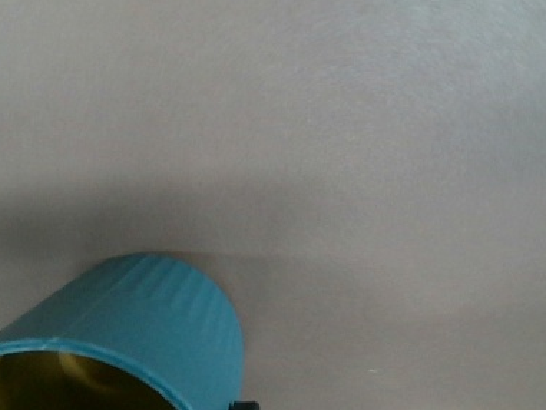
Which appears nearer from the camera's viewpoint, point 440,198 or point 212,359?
point 212,359

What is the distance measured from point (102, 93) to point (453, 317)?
0.158 metres

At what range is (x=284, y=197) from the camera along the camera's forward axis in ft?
0.688

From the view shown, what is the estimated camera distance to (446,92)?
203 mm

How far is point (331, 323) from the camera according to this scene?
21.7 centimetres

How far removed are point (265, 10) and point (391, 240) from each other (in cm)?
9.6

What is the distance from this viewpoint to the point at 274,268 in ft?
0.701

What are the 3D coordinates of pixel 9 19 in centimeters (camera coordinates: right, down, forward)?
(-9.6, -6.7, 20.2)

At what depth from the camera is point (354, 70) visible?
7.97 inches

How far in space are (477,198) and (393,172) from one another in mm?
33

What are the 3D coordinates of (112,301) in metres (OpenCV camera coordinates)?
(-0.045, 0.027, 0.154)

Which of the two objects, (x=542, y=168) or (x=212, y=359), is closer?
(x=212, y=359)

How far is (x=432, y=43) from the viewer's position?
201 mm

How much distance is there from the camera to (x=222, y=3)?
7.87 inches

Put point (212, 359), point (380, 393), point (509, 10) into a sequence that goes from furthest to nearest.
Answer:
1. point (380, 393)
2. point (509, 10)
3. point (212, 359)

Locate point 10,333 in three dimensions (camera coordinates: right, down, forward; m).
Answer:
(-0.063, 0.031, 0.130)

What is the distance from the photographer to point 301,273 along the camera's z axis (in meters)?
0.214

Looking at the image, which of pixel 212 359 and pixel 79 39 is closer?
pixel 212 359

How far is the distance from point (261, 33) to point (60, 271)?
11.8 centimetres

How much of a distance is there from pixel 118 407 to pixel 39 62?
0.134 m

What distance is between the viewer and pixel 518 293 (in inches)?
8.41

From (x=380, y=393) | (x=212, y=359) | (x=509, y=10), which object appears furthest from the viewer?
(x=380, y=393)
